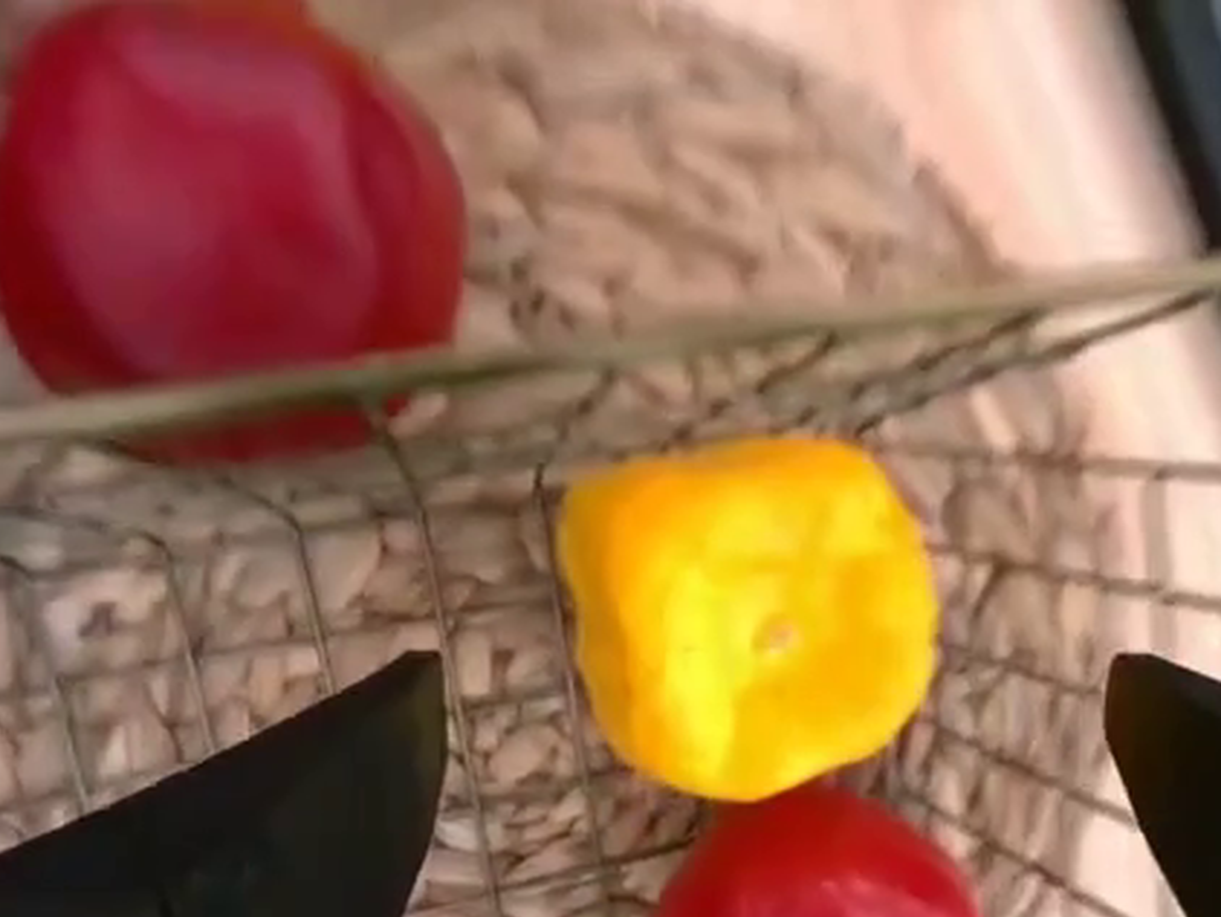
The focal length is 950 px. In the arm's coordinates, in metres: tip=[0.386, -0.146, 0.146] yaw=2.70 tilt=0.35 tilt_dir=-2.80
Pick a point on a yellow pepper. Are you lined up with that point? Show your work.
Yellow pepper: at (742, 545)
Spot straight below the gripper: (672, 586)
Offset right in the image ≈ 0.013 m
Offset up in the image ≈ 0.007 m
Image right, in the arm's axes = (cos(yaw), sin(yaw)) = (cos(2.70), sin(2.70)) = (-0.904, 0.427)
Image up, in the arm's axes = (-sin(yaw), cos(yaw)) = (-0.427, -0.904)
Move = offset right · image right + offset up · image up = 0.013 · (-0.904, 0.427) + 0.007 · (-0.427, -0.904) = (-0.015, -0.001) m
New position = tip + move = (0.386, -0.146) + (-0.015, -0.001) = (0.371, -0.147) m
Distance to move = √((-0.015)² + (-0.001)²) = 0.015 m
Lined up (within 0.02 m)? 0.015 < 0.02, so yes
